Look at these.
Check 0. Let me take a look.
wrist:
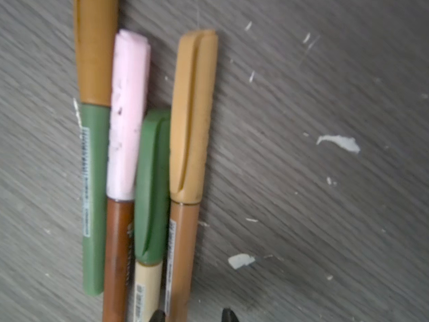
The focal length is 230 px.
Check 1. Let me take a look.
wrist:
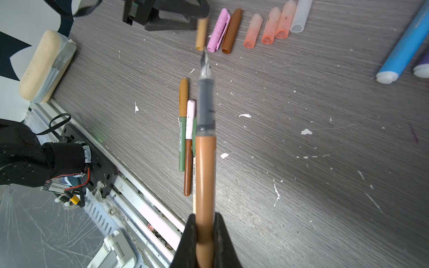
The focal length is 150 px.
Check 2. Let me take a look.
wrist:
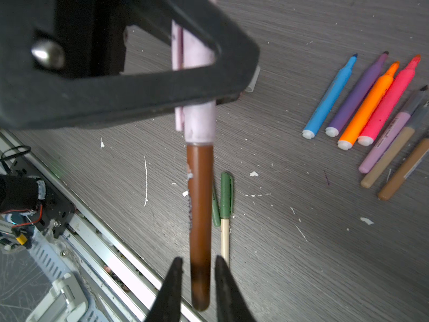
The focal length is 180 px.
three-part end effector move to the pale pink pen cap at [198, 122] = 0 inches to the right / 3 inches up / 0 inches forward
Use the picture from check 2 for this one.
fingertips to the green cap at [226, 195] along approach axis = 6 inches
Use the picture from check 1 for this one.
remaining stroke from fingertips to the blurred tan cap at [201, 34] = 8 inches
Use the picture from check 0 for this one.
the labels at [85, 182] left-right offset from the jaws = 2 inches to the left
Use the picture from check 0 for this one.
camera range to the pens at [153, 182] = 3 inches
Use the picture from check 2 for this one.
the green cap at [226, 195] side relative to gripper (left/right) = right
